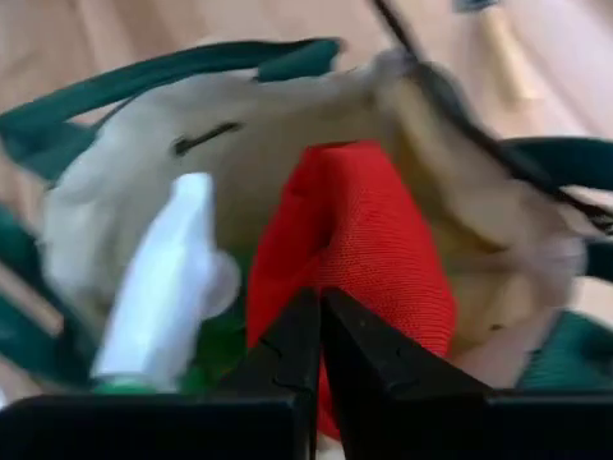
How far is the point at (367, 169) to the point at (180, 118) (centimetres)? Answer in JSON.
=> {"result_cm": 8.5}
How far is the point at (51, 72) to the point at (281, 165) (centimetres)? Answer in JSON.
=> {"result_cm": 28.9}
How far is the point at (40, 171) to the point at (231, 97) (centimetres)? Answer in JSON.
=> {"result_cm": 7.7}
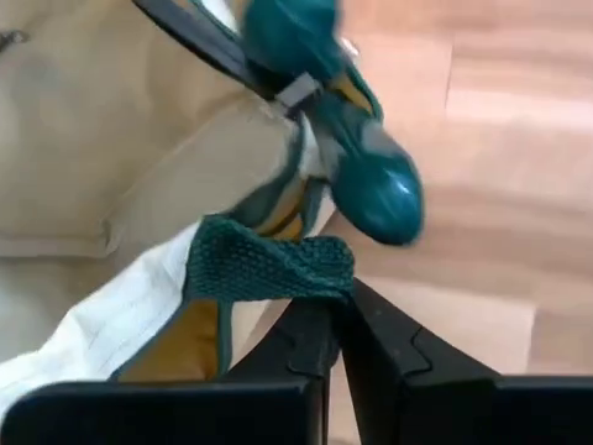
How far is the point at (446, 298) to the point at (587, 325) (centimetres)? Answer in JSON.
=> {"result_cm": 6.5}
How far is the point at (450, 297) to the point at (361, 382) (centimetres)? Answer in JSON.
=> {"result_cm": 14.5}
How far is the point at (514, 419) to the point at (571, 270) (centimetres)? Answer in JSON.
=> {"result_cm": 19.2}
